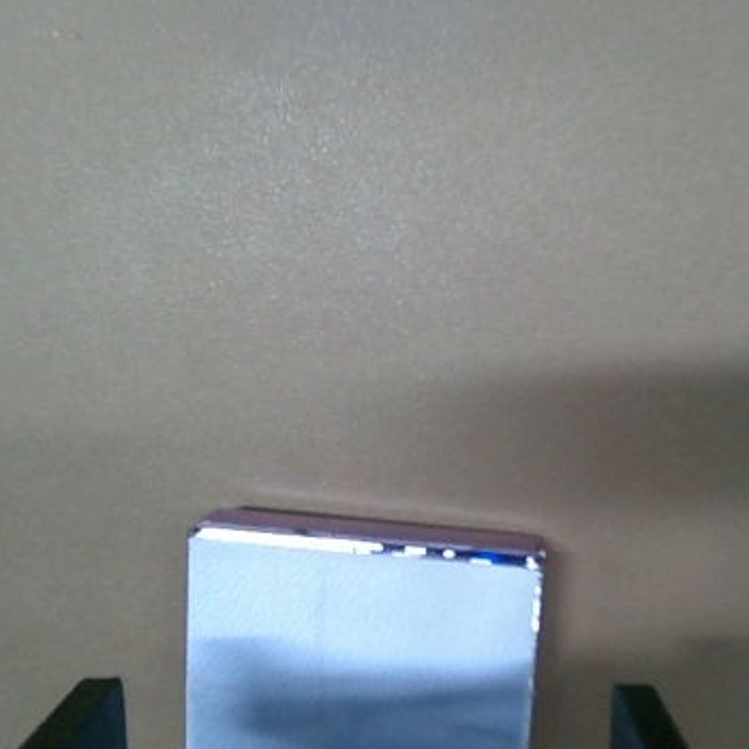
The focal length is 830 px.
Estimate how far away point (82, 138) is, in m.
0.183
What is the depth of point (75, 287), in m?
0.187
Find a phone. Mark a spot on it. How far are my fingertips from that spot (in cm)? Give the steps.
Where the fingertips would meet: pixel (376, 705), depth ≈ 16.4 cm
Phone: pixel (362, 651), depth ≈ 16.8 cm
Forward = object depth − fingertip depth = 16.8 − 16.4 = 0.4 cm
Right of the fingertips ≈ -0.3 cm
Down from the fingertips ≈ -0.9 cm
Straight-line distance = √(forward² + right² + down²) = √(0.4² + (-0.3)² + (-0.9)²) = 1.0 cm
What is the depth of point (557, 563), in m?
0.176
